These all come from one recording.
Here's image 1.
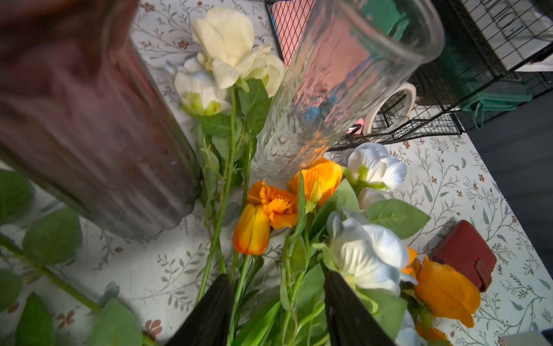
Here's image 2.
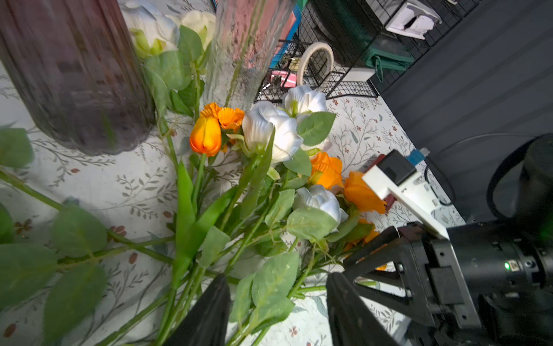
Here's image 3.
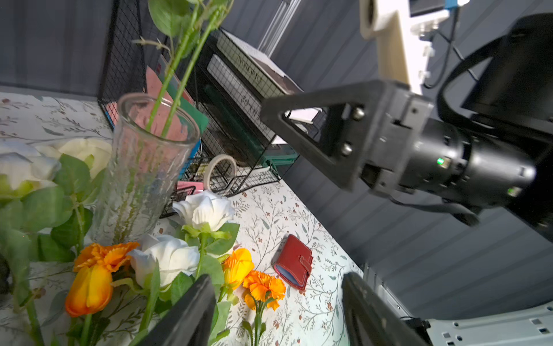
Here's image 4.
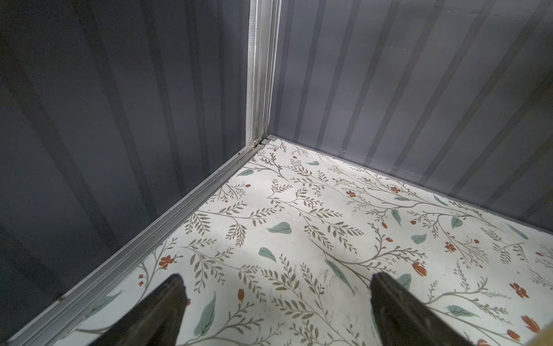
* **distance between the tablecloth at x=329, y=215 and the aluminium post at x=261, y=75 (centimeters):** 29.0
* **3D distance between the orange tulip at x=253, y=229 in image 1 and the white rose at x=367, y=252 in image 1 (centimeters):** 9.6
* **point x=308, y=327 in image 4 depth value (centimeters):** 17.5
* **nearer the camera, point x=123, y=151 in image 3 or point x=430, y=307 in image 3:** point x=123, y=151 in image 3
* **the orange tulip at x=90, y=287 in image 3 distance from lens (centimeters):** 18.6
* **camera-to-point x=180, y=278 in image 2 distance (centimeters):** 17.8
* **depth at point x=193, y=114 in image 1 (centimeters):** 22.0
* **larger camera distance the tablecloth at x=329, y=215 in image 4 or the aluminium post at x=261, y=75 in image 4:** aluminium post
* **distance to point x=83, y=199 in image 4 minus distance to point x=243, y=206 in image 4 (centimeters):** -7.8
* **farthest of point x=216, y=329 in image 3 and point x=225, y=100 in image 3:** point x=225, y=100 in image 3
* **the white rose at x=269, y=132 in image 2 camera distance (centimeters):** 20.2
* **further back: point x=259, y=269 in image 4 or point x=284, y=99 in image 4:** point x=284, y=99 in image 4
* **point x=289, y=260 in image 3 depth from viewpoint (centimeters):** 41.4
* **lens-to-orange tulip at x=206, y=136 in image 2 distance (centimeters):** 21.3
